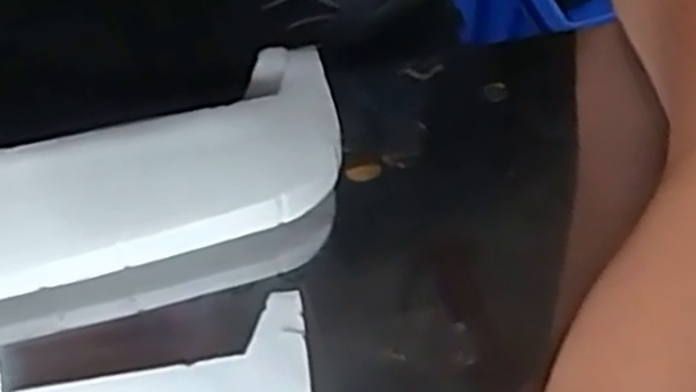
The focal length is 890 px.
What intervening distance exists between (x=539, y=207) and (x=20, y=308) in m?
0.213

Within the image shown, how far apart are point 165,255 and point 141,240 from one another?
1.4 centimetres

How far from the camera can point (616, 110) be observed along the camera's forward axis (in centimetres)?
33.9

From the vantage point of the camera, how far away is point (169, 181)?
10.23 inches

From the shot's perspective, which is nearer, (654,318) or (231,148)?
(654,318)

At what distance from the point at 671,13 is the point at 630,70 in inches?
2.40

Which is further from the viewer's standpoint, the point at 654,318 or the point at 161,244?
the point at 161,244

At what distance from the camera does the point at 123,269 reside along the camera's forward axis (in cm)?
26.4

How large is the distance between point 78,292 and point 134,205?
0.107ft

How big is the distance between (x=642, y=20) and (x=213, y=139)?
0.147m

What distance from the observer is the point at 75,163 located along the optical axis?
0.258 m

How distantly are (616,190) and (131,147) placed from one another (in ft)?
0.572

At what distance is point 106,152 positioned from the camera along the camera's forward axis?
26.0 centimetres

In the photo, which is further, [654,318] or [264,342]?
[264,342]

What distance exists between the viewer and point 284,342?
0.259 metres

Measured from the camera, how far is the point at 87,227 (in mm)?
252

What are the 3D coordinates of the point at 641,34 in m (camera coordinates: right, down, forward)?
(0.096, -0.053, 0.299)

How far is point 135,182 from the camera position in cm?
25.8

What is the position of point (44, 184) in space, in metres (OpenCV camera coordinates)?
(-0.088, -0.003, 0.254)

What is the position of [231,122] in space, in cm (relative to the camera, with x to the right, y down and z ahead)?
(-3.6, -2.2, 26.9)

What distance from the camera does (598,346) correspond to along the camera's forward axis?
8.58 inches
